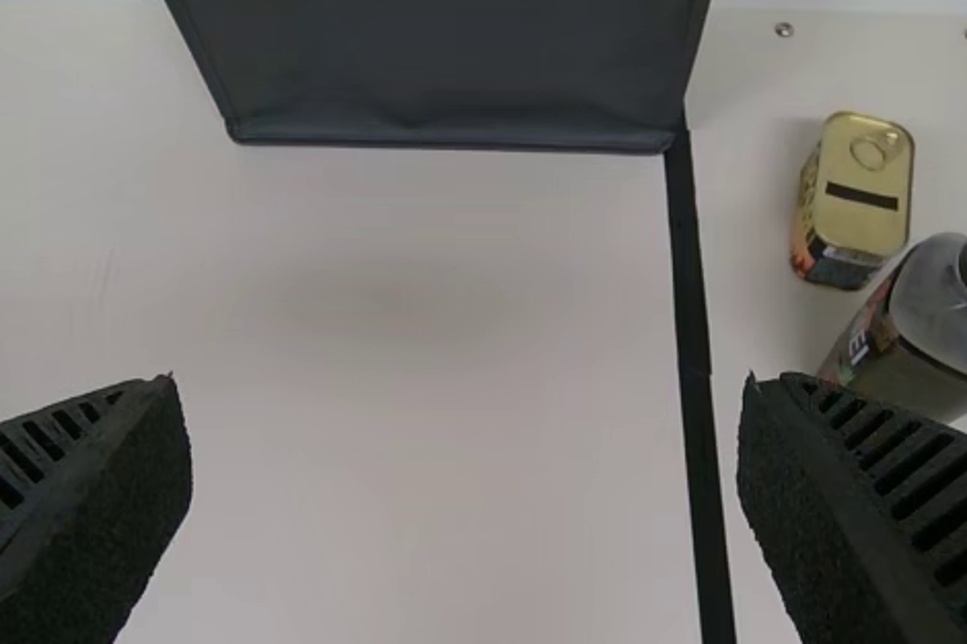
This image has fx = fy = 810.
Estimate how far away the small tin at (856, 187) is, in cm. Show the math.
Real size ≈ 10.6 cm
Edge pixels: (841, 288), (868, 118)
Size in the image = √((868 − 841)² + (288 − 118)²) = 172 px
Depth = focal length × real size / size in the image = 810 × 10.6 / 172 = 49.9 cm
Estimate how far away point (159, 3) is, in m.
0.585
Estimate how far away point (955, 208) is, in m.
0.523
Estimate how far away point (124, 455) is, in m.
0.095
